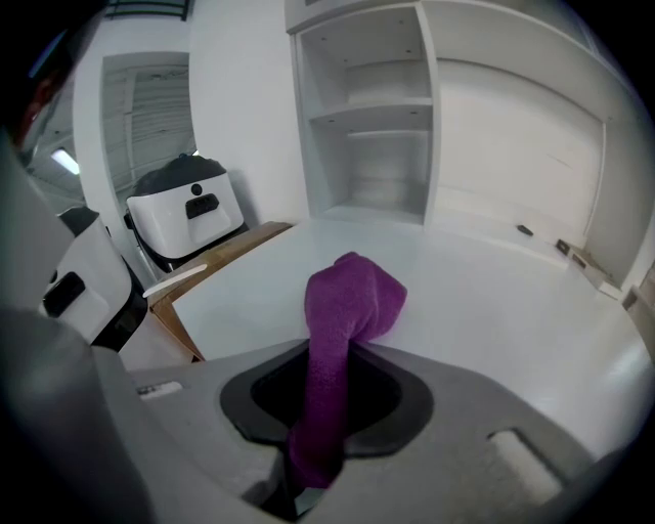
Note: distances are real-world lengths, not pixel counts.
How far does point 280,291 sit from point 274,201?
2.444ft

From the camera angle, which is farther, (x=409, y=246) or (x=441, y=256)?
(x=409, y=246)

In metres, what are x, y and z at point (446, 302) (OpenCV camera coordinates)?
(0.126, 0.043, 0.142)

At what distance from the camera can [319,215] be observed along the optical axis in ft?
1.30

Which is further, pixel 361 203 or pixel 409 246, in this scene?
pixel 361 203

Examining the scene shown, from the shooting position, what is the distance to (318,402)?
0.240 feet

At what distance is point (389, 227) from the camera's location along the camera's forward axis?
1.038 feet

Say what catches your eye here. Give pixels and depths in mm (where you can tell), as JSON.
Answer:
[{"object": "cloth", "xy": [352, 298], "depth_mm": 105}, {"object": "table", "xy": [491, 298]}]

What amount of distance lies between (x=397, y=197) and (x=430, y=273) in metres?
0.38

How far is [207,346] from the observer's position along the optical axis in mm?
114

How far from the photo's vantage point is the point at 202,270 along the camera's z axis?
0.39 m

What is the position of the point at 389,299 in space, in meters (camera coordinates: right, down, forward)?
(0.049, 0.030, 0.121)

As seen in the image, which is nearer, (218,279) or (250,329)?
(250,329)

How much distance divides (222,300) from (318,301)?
0.14 m

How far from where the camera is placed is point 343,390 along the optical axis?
79 millimetres

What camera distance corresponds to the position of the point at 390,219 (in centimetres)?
33.0

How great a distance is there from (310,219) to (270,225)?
0.36 meters

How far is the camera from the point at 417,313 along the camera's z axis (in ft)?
0.45
